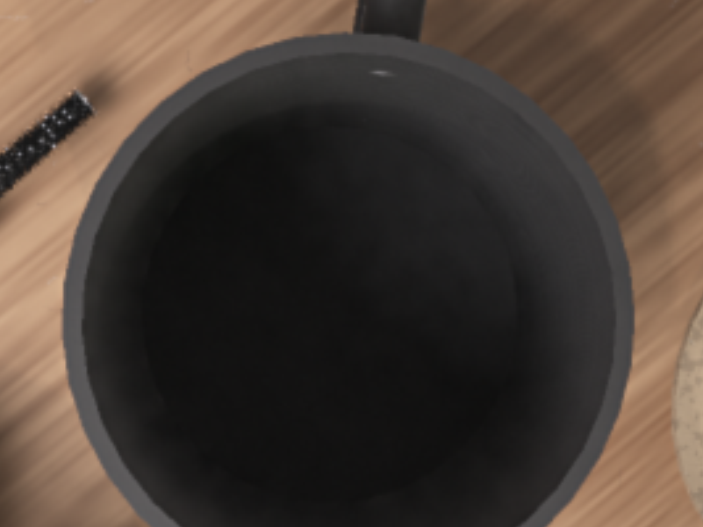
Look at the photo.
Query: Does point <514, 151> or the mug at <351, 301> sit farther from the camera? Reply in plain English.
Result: Probably the mug at <351, 301>.
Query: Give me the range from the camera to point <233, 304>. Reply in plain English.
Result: It's 31.0 cm away.
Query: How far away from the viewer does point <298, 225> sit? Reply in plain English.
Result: Approximately 31.1 cm.
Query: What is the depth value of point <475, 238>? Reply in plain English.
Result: 31.3 cm.
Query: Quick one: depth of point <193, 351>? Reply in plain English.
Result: I'd estimate 30.9 cm.
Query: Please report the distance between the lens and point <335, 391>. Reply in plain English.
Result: Roughly 31.0 cm from the viewpoint.
